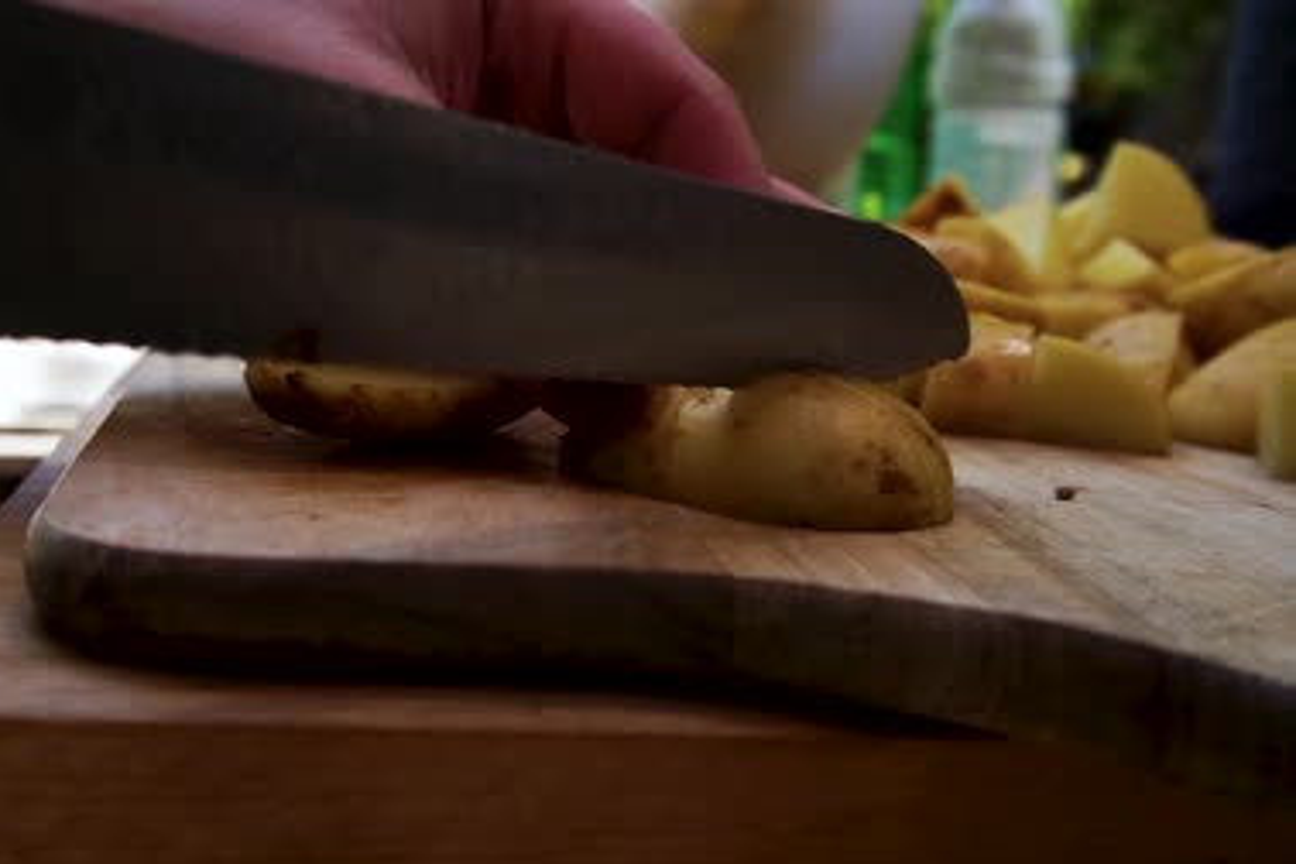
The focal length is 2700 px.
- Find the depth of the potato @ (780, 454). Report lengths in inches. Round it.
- About 18 in
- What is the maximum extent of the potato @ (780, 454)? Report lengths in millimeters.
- About 65 mm
